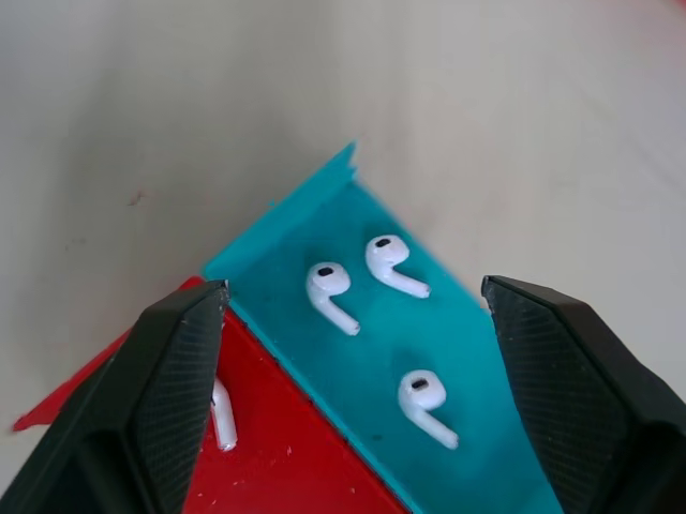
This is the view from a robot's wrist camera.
Which is farther away in this picture, point (406, 284) or point (117, 376)? Answer: point (406, 284)
am i right that point (131, 225) is further from camera than point (34, 459) Answer: yep
how far point (406, 284) from point (406, 91)
[centimetres] Answer: 9.8 cm
Quick one: depth of point (486, 254) (centimetres)? Answer: 18.9 cm
Depth comparison between point (19, 345) and point (406, 91): which is farther? Answer: point (406, 91)
Estimate how far point (34, 459) lies from point (131, 225) in the physical scene. [centimetres] Answer: 13.7 cm
What is the true 3D distance from point (19, 345) to point (117, 376) (centimetres)? Answer: 13.6 cm
